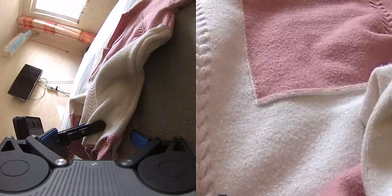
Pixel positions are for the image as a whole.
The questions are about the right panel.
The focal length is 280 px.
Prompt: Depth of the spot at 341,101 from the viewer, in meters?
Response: approximately 0.221 m

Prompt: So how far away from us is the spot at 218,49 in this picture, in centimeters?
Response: approximately 20.5 cm

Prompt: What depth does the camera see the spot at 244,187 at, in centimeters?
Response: approximately 15.7 cm

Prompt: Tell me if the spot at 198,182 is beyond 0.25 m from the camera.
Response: no

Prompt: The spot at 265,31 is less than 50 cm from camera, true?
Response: yes

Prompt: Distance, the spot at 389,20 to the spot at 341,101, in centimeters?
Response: approximately 15.8 cm

